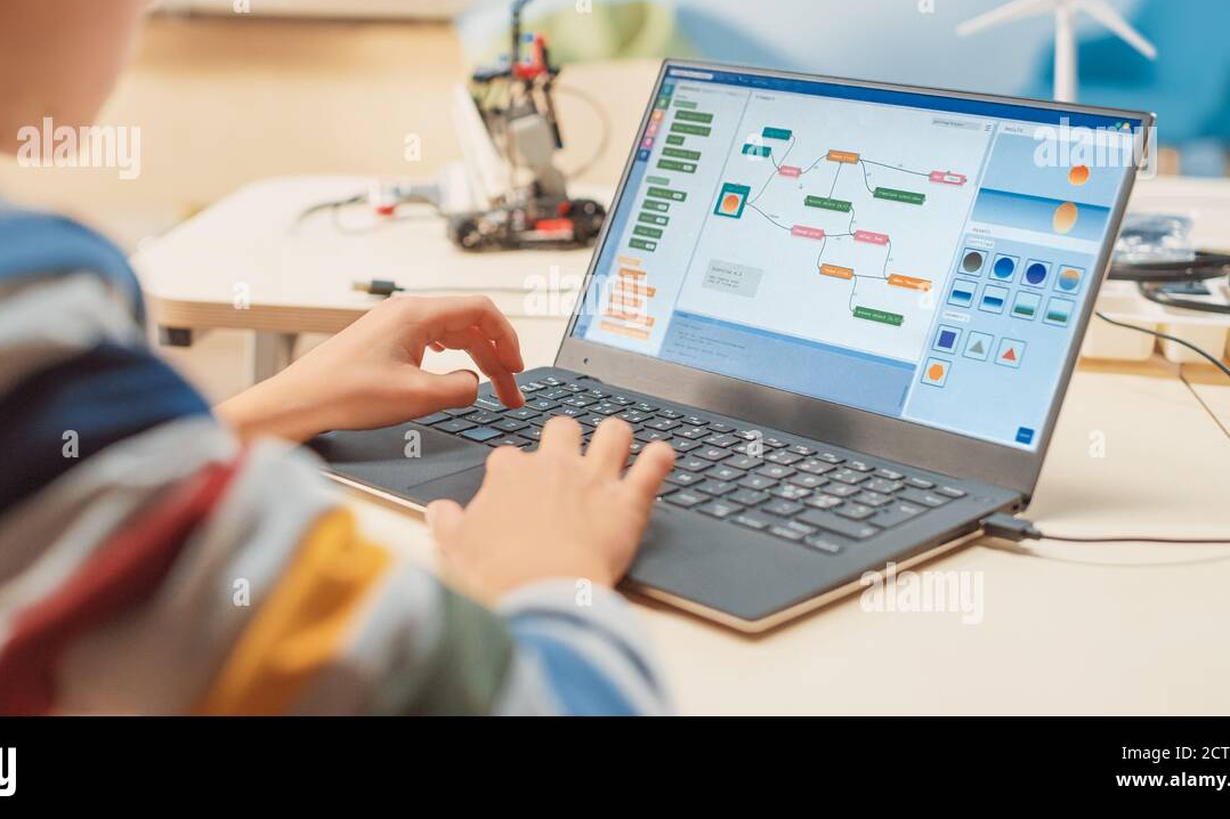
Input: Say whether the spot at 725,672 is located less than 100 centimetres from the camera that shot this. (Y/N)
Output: Y
